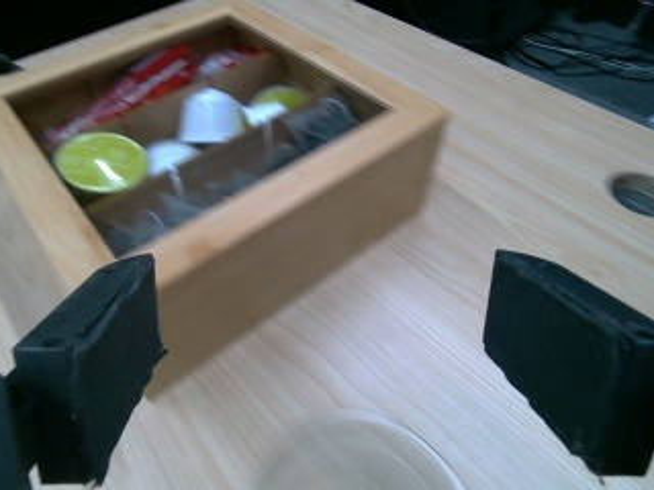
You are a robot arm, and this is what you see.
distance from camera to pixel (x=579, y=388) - 0.08m
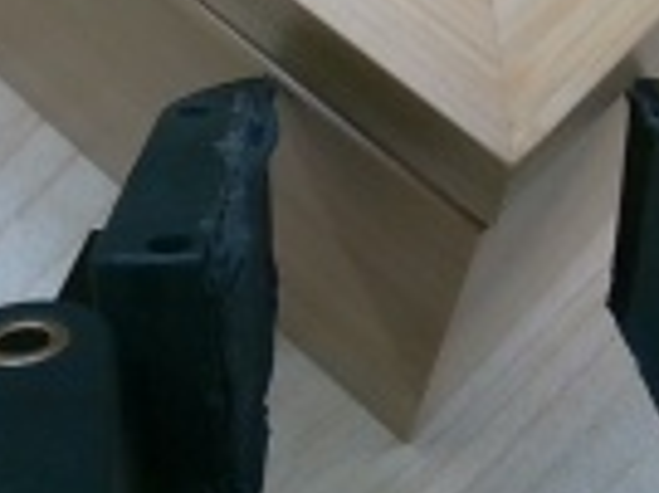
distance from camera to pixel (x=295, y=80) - 0.09m
